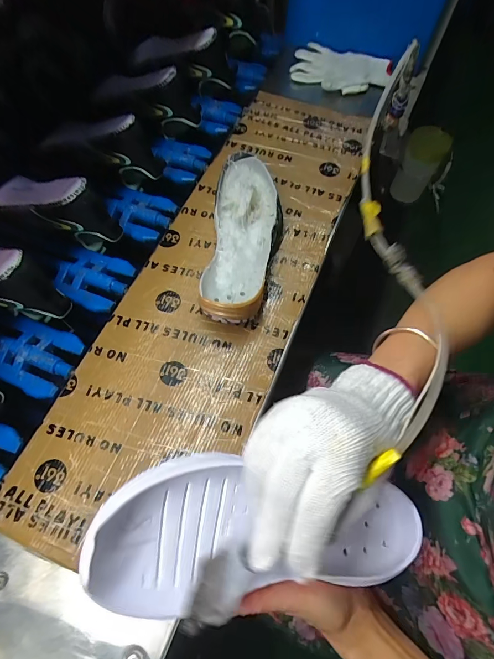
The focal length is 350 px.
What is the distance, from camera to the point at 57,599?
337 millimetres

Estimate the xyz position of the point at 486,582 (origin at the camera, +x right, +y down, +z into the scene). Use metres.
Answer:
(0.209, 0.221, 0.302)

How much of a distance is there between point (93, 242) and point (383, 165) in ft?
1.837

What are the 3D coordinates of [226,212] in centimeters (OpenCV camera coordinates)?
(-3.0, -16.8, 50.5)

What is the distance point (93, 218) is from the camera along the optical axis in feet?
1.661

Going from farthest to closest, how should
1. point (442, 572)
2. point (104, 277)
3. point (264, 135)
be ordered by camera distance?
point (264, 135)
point (104, 277)
point (442, 572)

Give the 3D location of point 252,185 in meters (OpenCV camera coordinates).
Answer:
(0.008, -0.201, 0.490)

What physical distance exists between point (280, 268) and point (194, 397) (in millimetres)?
219

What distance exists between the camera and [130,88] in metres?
0.608

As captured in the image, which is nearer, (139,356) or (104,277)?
(139,356)

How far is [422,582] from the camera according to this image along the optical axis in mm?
347

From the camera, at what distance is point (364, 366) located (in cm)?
28.5

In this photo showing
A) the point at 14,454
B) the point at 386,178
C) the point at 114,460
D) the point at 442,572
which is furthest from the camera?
the point at 386,178

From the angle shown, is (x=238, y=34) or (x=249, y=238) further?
(x=238, y=34)

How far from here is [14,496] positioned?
0.373 metres

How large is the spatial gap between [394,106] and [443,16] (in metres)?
0.155

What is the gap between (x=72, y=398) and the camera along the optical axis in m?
0.419

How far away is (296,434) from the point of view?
20.9cm

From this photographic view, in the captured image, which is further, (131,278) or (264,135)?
(264,135)

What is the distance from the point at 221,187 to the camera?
0.505m

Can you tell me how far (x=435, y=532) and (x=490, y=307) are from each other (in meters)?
0.221

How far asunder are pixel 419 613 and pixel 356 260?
3.326 ft

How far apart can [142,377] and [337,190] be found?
414 millimetres
